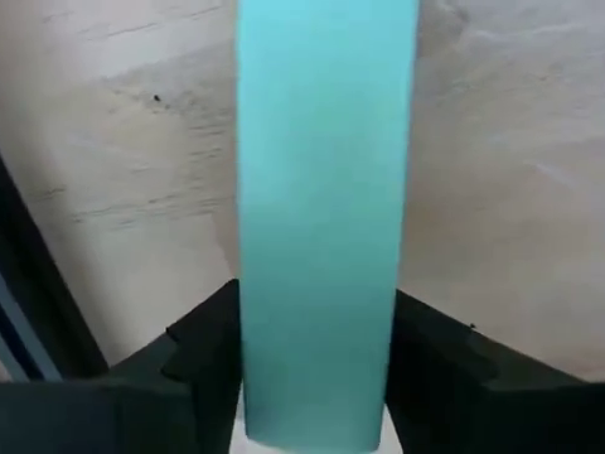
Question: Range to pixel (439, 162)? Roughly is fine. Answer in a sentence.
Answer: Pixel (439, 162) sits about 117 mm away.

Question: Looking at this photo, is pixel (274, 151) or pixel (38, 169) farther from where the picture was taken? Answer in a sentence.
Answer: The farther one is pixel (38, 169).

Question: From the mint-green block near (325, 216), how far is pixel (344, 211)? Roughly is fine. Answer in a sentence.
Answer: That's roughly 4 mm.

Question: What's the camera's distance to pixel (344, 211)? Roughly is fine. Tell me briefly.
Answer: About 83 mm.

Question: In this photo, does the mint-green block near (325, 216) lie less than 100 mm from the point the shot was taken from?
Answer: Yes

Question: Give me the difference in range between pixel (381, 332) and pixel (553, 402), the first being farther. Roughly is fine. Tell me briefly.
Answer: About 41 mm.

Question: Let me know the depth of pixel (216, 410). Roughly is fine. Answer in a sentence.
Answer: It's about 69 mm away.

